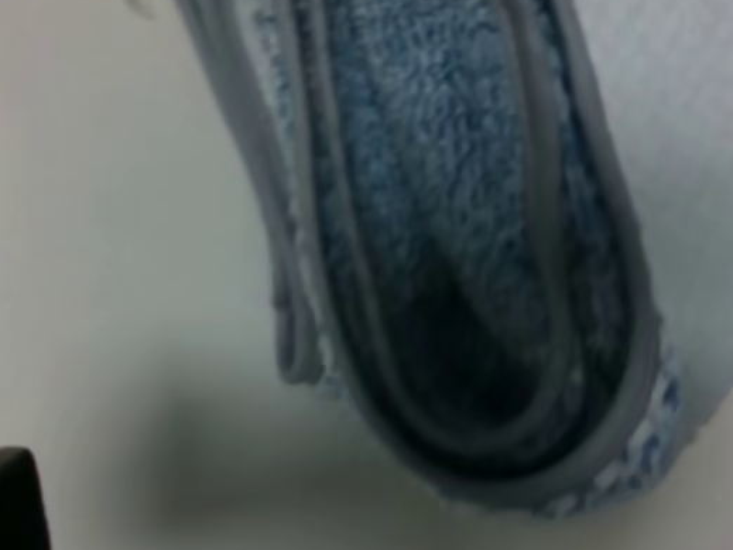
How far does the camera sit from the towel located at column 530, row 427? Reply in plain English.
The scene depth at the towel located at column 530, row 427 is 173 mm.
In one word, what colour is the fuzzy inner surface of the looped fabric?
Blue
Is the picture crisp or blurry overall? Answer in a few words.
Blurry, with soft detail
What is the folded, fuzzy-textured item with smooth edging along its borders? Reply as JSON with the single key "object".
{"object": "cloth"}
Is the spot at pixel column 134, row 60 farther from the camera than the spot at pixel column 377, row 267, or is it the other way around? Reply in plain English.
Of the spot at pixel column 134, row 60 and the spot at pixel column 377, row 267, the one sitting further away is the spot at pixel column 134, row 60.
